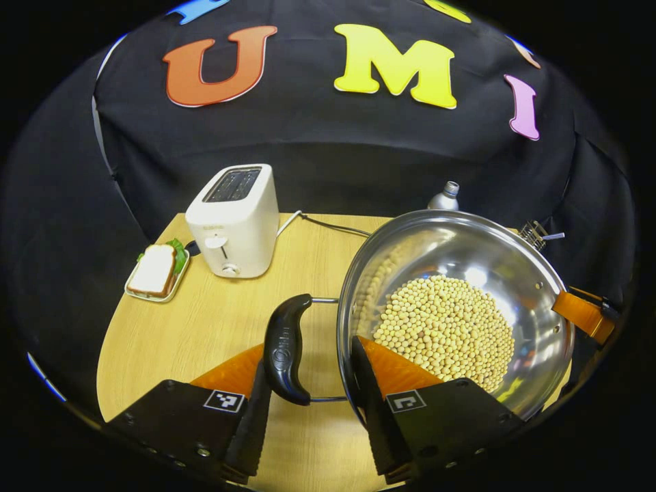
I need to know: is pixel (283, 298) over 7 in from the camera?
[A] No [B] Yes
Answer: [B]
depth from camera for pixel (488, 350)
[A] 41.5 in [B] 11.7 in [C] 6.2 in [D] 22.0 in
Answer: [C]
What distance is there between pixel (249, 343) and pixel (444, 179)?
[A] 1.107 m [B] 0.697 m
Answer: [B]
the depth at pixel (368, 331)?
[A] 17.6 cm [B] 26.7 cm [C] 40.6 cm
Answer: [A]
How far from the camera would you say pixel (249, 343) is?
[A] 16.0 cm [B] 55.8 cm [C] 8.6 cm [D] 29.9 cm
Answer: [D]
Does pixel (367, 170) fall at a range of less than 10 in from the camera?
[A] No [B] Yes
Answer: [A]
